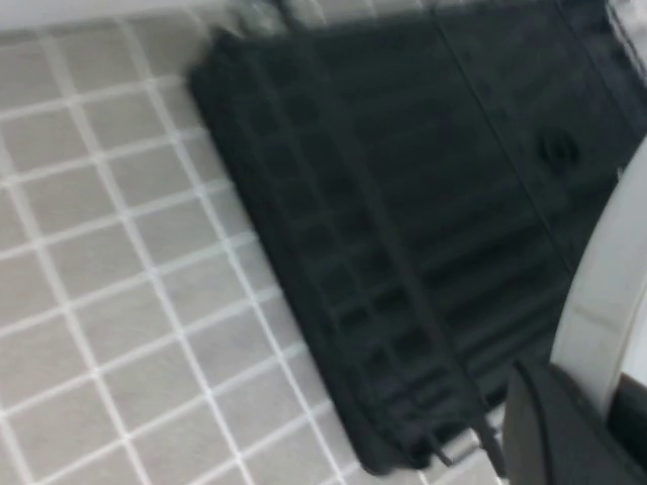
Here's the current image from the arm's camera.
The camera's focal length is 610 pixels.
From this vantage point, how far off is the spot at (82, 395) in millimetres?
344
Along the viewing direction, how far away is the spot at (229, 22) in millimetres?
451
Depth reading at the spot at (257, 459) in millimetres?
367
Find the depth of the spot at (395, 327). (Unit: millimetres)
404
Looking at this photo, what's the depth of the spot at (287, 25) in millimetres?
464
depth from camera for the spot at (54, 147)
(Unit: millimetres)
381
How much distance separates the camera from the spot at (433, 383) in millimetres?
401
